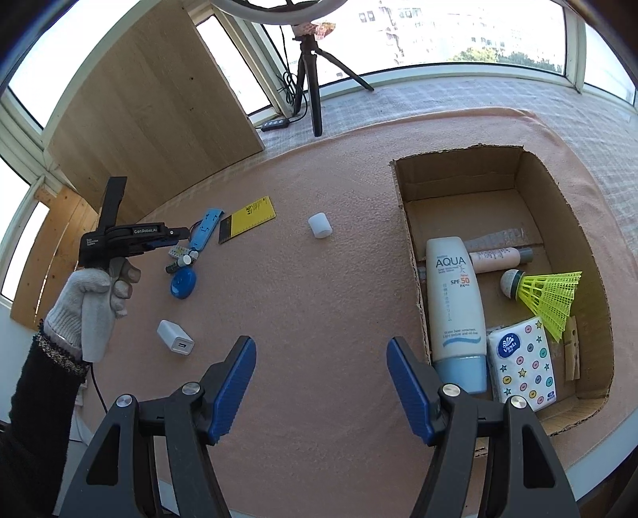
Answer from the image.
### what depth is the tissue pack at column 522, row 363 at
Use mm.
around 131 mm

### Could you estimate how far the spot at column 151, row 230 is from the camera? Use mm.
around 269 mm

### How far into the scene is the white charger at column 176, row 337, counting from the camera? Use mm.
around 266 mm

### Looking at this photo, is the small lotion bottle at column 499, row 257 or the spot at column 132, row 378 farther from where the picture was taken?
the spot at column 132, row 378

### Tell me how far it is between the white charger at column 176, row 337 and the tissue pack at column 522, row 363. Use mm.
around 361 mm

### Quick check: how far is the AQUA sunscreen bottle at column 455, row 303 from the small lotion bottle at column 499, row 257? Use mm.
around 69 mm

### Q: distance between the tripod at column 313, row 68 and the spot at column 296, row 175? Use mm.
around 203 mm

